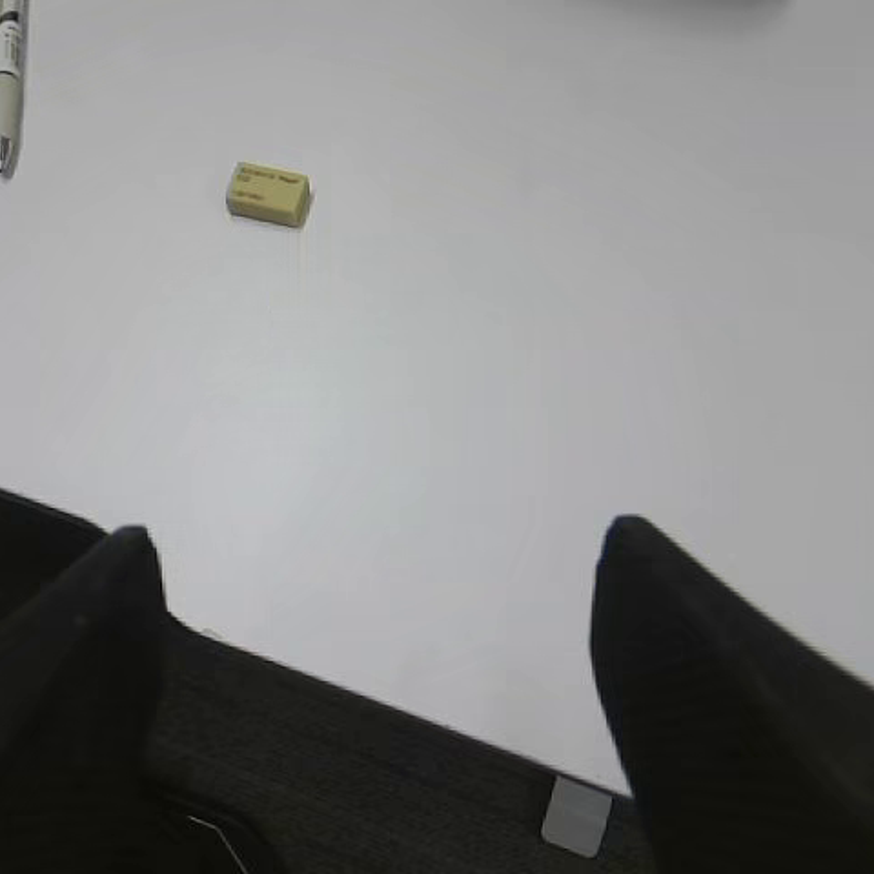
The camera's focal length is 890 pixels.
Query: What's the depth to the eraser at pixel (263, 192)? Tell me briefly.
Result: Close to 38.1 cm.
Query: Tell me whether the white pen at pixel (2, 159) is above or below the gripper axis in the wrist view, and how far. Tell me briefly.
Result: Target offset 0.7 cm up.
Query: how far forward along the gripper's axis is the white pen at pixel (2, 159) relative to the finger tips
Tell me briefly.
Result: 31.3 cm from the fingertips.
Query: From the wrist camera, does the white pen at pixel (2, 159) show up left or right of the gripper? Tell me briefly.
Result: I'm going with left.
